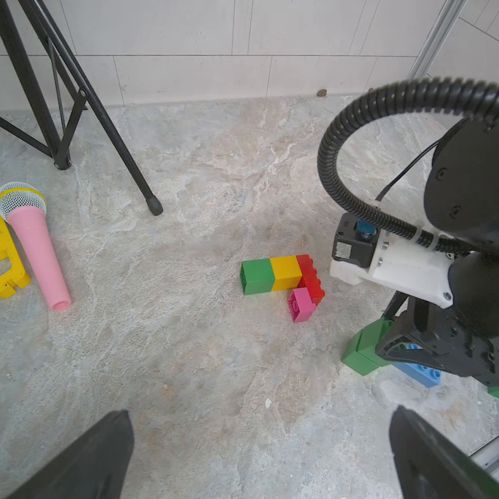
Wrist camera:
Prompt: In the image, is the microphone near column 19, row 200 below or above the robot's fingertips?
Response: In the image, the microphone near column 19, row 200 is above the robot's fingertips.

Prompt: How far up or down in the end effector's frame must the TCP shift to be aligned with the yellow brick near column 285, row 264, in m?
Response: The gripper should go 0.080 m down.

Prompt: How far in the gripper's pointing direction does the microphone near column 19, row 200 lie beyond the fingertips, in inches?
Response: That'd be 10.8 in.

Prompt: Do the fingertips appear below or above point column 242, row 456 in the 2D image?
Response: The fingertips appear above point column 242, row 456 in the 2D image.

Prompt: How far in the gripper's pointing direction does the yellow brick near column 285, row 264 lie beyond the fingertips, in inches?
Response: That'd be 10.4 in.

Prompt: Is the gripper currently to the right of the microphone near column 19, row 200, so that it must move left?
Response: yes

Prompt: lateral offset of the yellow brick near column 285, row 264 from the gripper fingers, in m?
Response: It's 0.031 m to the right.

